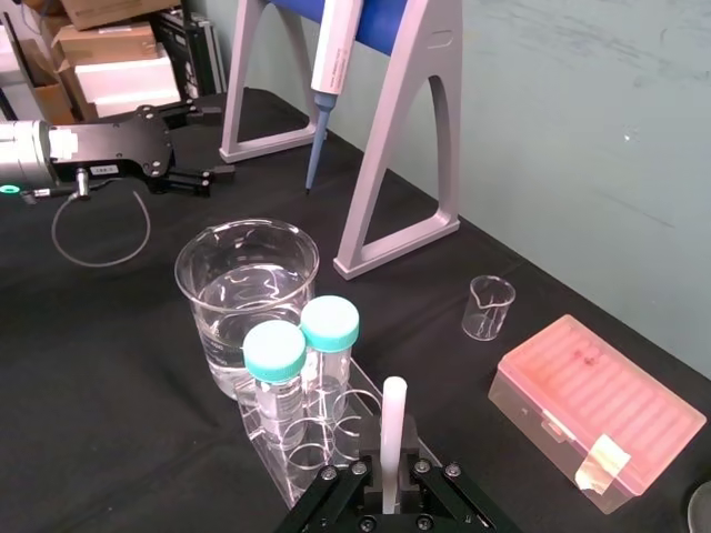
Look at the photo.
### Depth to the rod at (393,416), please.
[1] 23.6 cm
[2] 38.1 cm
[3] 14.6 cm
3

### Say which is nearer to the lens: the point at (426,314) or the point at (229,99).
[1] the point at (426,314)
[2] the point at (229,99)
1

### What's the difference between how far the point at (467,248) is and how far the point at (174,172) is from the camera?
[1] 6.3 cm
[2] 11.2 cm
2

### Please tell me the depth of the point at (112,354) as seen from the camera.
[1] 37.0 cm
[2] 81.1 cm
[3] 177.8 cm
1

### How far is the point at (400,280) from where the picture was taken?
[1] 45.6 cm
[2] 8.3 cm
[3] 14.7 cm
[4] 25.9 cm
1

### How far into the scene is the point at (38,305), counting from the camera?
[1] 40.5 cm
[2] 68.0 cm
1

